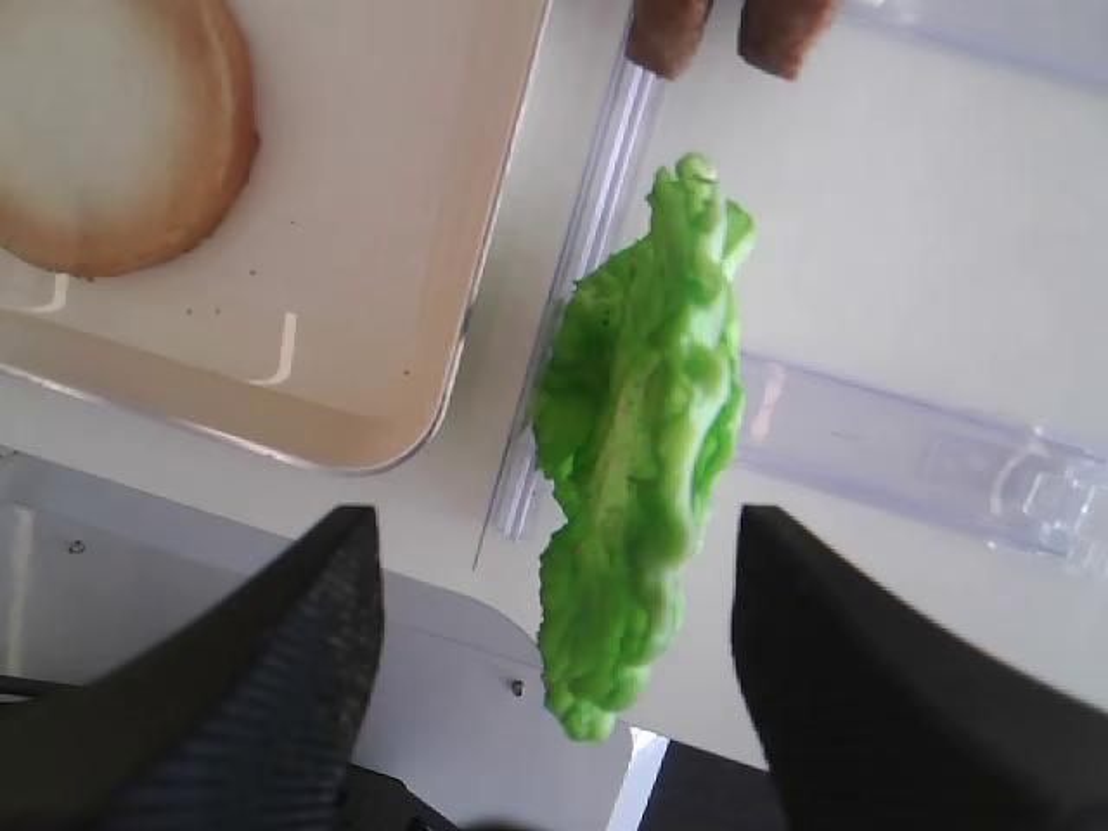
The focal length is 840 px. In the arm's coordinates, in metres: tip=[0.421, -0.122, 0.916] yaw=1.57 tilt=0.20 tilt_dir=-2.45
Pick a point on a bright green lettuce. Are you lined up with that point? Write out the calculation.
Bright green lettuce: at (641, 393)
Where the gripper would land: (608, 382)
Offset right in the picture ≈ 0.011 m
Offset up in the picture ≈ 0.020 m
Picture right, in the arm's axes = (cos(yaw), sin(yaw)) = (cos(1.57), sin(1.57)) = (0.001, 1.000)
Picture up, in the arm's axes = (-sin(yaw), cos(yaw)) = (-1.000, 0.001)
Move = offset right * picture right + offset up * picture up = 0.011 * (0.001, 1.000) + 0.020 * (-1.000, 0.001) = (-0.020, 0.011) m
New position = tip + move = (0.421, -0.122) + (-0.020, 0.011) = (0.401, -0.111) m
Distance to move = sqrt((-0.020)^2 + 0.011^2) = 0.023 m
Lined up (within 0.02 m)? 0.023 >= 0.02, so no
